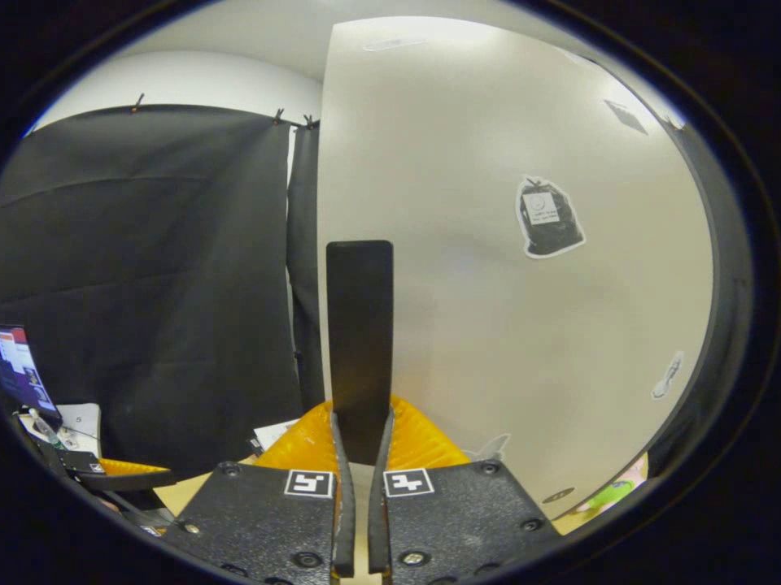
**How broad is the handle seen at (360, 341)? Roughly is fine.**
about 1 inch

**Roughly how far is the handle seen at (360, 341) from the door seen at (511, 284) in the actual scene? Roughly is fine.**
about 3 inches

